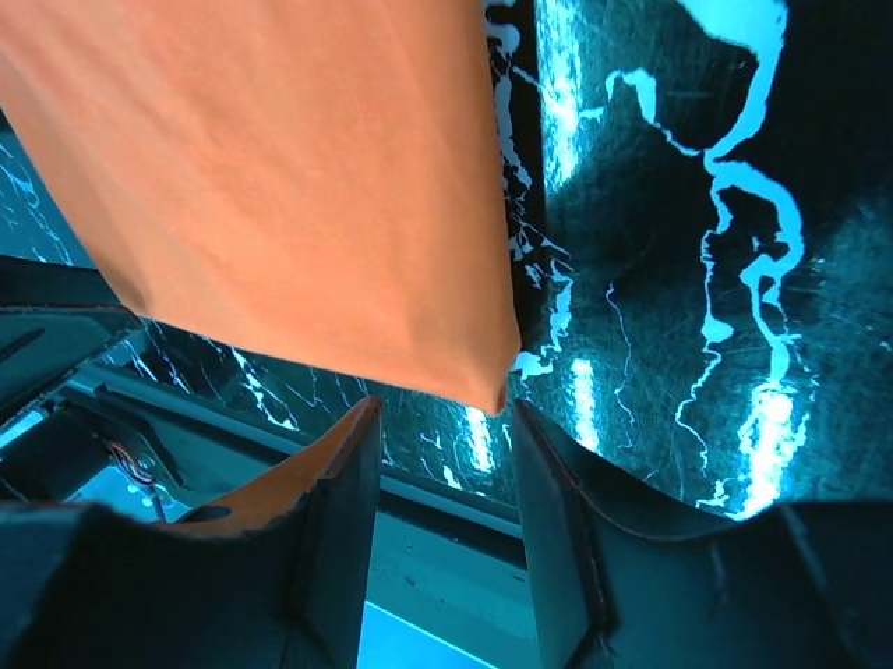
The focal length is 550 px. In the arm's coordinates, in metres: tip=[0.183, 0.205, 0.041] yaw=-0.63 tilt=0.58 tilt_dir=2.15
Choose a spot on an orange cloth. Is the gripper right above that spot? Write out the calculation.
Orange cloth: pixel (274, 170)
Spot straight below the gripper: (478, 373)
Gap right in the picture ≈ -0.064 m
Gap up in the picture ≈ 0.051 m
Picture right, in the arm's axes = (cos(yaw), sin(yaw)) = (cos(-0.63), sin(-0.63)) = (0.808, -0.589)
Picture up, in the arm's axes = (-sin(yaw), cos(yaw)) = (0.589, 0.808)
Move = gap right × picture right + gap up × picture up = -0.064 × (0.808, -0.589) + 0.051 × (0.589, 0.808) = (-0.022, 0.079) m
New position = tip + move = (0.183, 0.205) + (-0.022, 0.079) = (0.161, 0.284) m
Distance to move = √((-0.022)² + 0.079²) = 0.082 m
Lined up (within 0.02 m)? 0.082 ≥ 0.02, so no
